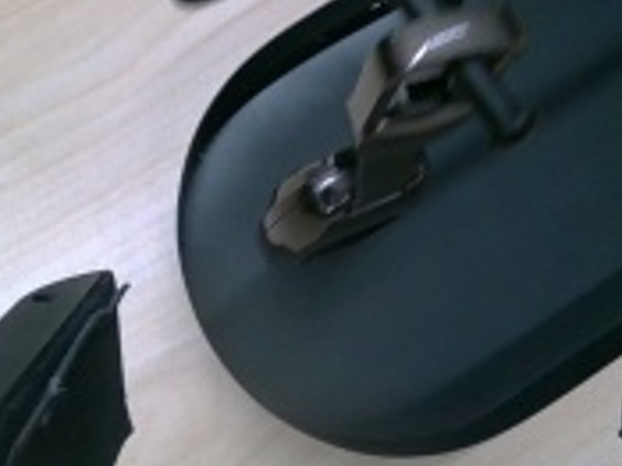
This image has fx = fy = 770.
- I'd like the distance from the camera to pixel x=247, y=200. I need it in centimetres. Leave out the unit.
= 27.9
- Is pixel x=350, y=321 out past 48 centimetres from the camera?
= no
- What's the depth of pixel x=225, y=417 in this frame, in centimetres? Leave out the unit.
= 26.9
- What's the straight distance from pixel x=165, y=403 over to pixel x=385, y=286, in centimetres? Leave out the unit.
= 8.9
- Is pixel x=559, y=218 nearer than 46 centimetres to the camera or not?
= yes
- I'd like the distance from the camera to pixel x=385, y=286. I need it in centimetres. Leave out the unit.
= 28.2
